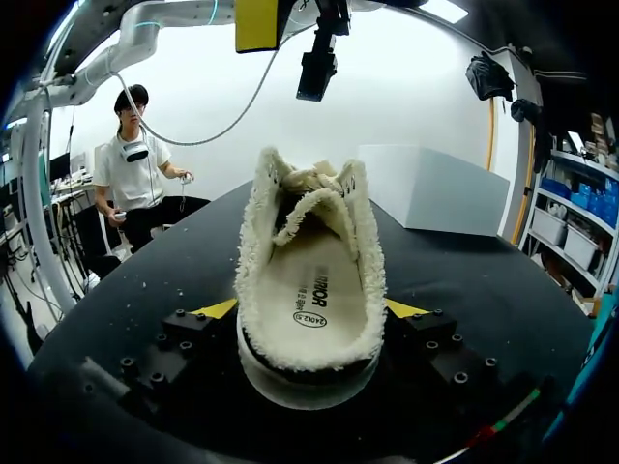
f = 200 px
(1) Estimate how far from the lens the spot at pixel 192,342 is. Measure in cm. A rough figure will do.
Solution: 6 centimetres
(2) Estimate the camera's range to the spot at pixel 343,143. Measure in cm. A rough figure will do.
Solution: 126 centimetres
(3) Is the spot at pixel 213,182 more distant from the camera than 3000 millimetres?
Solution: No
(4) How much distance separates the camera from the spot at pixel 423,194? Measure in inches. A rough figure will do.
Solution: 12 inches
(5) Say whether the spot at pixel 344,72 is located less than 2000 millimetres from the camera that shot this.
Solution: Yes
